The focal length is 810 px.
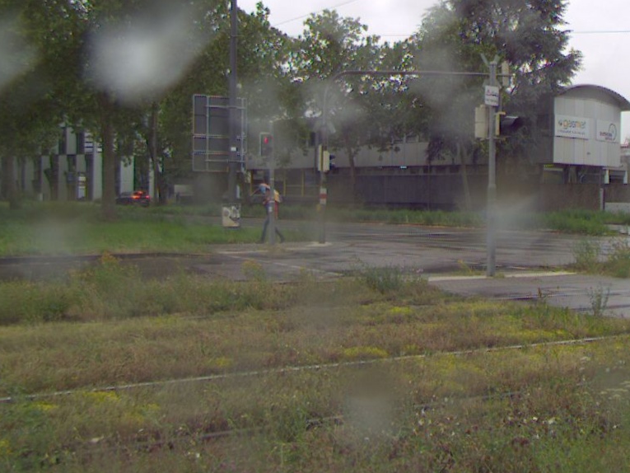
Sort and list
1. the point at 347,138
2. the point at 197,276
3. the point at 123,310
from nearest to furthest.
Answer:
the point at 123,310, the point at 197,276, the point at 347,138

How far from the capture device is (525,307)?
8993 mm

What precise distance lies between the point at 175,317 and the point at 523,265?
8.37m

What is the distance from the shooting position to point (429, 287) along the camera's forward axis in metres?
11.4

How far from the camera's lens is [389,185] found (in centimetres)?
7112

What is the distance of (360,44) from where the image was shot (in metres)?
57.2

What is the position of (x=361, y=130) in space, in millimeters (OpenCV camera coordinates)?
(3713, -7809, 61691)

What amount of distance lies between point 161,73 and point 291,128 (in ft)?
100

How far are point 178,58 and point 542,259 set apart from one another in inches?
963

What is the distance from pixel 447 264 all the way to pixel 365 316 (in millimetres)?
6163

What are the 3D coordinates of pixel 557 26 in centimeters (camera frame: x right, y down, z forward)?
(1745, -1448, 5623)

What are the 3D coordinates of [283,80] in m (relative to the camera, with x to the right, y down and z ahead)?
(-2.51, -12.54, 67.69)

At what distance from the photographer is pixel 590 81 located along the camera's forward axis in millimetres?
60317

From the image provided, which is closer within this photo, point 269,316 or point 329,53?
point 269,316

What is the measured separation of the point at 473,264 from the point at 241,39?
2617 cm

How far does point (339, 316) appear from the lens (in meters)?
9.24

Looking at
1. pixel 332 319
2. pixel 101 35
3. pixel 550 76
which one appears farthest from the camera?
pixel 550 76

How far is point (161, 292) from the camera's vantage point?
10441 mm

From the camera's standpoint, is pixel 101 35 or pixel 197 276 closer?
pixel 197 276

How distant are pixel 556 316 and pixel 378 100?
47393 millimetres

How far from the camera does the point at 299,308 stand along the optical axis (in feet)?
31.3

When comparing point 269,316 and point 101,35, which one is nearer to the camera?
point 269,316

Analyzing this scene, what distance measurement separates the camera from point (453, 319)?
27.2 ft
